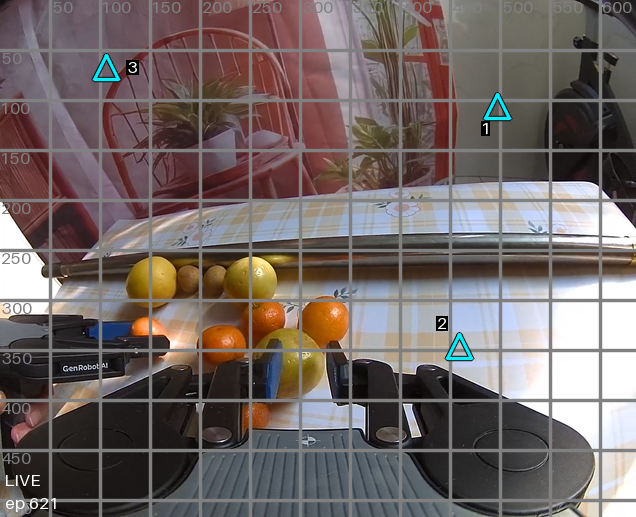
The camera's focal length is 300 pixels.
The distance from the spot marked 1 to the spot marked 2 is 47.5 inches.
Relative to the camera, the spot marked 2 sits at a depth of 7.3 inches.
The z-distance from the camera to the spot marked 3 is 14.7 inches.
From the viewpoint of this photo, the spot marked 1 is 34.0 inches away.
